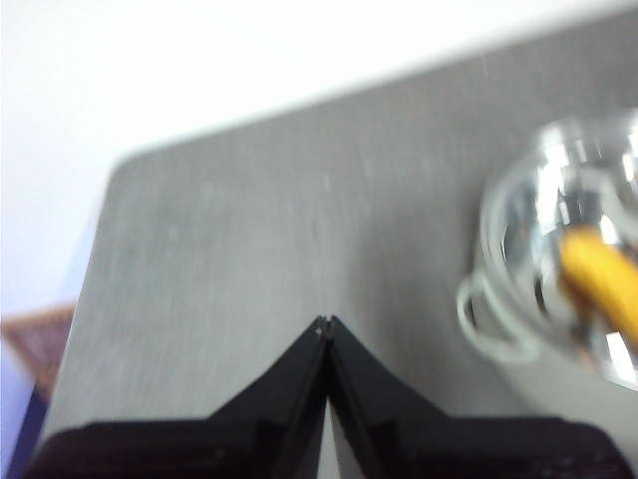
the surface at (206,250)-the surface at (514,224) closer to camera = the surface at (514,224)
camera proximity the surface at (544,99) vs the surface at (74,173) = the surface at (544,99)
depth reading for the surface at (525,228) = 448 millimetres
estimated depth of the surface at (60,72) = 680 millimetres
the surface at (413,70) observed depth = 752 millimetres
